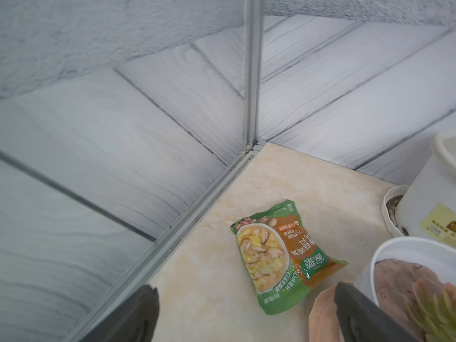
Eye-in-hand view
Q1. The white saucer at [390, 207] — how far ahead of the fingertips along the approach axis? I need it in inches. Number only.
A1. 9.6

Q2. On which side, left or right, of the fingers is the white saucer at [390, 207]?
A2. right

